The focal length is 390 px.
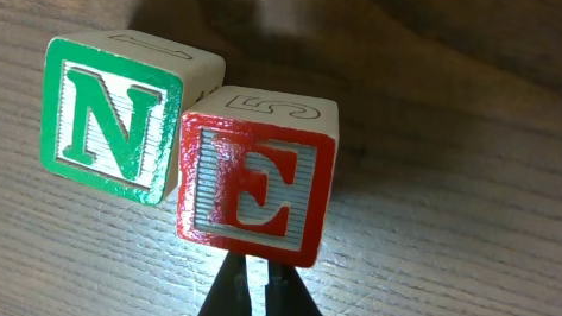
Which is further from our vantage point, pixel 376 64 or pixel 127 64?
pixel 376 64

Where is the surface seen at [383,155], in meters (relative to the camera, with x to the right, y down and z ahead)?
(0.026, -0.001, 0.101)

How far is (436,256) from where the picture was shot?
10.9 cm

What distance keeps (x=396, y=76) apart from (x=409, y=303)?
6.5 cm

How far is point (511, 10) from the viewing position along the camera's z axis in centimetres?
8.6

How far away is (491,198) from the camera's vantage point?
10.1 centimetres

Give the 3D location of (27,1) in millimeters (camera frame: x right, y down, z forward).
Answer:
(-70, -43, 98)

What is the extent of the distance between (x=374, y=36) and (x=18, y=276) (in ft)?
0.47

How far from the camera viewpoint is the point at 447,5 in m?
0.09

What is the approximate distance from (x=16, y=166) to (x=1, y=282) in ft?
0.16

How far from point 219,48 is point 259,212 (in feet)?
0.15

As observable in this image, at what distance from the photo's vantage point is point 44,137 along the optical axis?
0.254ft

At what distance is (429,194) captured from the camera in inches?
4.06

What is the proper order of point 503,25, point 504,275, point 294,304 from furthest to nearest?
point 504,275, point 503,25, point 294,304

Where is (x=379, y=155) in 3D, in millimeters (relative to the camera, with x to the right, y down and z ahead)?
(25, -1, 101)

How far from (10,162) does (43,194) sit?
0.01 meters

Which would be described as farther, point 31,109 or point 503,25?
point 31,109

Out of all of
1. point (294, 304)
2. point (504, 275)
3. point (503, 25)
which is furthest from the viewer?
point (504, 275)

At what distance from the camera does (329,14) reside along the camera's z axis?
9.1 cm

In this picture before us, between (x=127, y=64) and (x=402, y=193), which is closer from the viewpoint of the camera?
(x=127, y=64)

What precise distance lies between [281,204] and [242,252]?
14mm

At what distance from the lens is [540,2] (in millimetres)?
85

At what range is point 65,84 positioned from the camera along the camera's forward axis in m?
0.07
